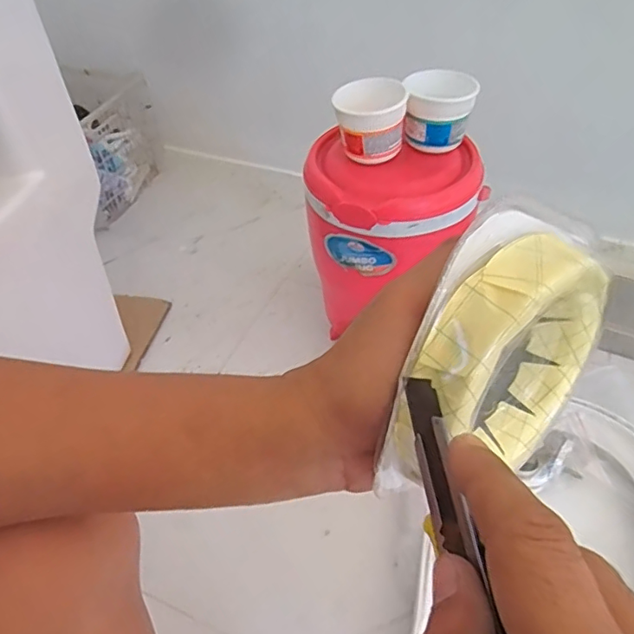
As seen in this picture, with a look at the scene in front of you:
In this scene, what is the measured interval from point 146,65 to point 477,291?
4.140 feet

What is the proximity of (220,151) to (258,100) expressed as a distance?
6.93 inches

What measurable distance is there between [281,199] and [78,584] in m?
1.079

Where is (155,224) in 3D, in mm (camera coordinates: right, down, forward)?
(-360, -206, 1230)

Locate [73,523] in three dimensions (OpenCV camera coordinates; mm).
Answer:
(-118, 100, 267)

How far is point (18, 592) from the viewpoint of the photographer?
244mm

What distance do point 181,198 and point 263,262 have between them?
0.283 m

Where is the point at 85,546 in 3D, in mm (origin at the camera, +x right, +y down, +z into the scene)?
(-114, 112, 271)

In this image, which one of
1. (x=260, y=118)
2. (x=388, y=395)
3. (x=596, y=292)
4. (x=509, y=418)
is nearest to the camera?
(x=388, y=395)

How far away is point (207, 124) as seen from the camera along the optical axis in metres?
1.417

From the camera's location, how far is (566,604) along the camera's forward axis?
118 mm

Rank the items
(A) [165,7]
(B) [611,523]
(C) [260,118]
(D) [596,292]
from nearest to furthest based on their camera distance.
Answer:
(D) [596,292], (B) [611,523], (A) [165,7], (C) [260,118]

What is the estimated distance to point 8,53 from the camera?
2.038ft

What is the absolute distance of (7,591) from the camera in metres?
0.242

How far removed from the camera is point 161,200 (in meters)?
1.281

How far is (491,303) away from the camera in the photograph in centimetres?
20.3

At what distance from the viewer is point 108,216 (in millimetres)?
1239

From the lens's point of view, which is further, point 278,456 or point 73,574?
point 73,574

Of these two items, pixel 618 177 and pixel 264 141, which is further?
pixel 264 141

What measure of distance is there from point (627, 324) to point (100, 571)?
36.01 inches

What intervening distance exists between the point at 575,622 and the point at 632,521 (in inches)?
27.03

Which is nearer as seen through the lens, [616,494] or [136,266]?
[616,494]

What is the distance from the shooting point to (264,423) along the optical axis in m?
0.230
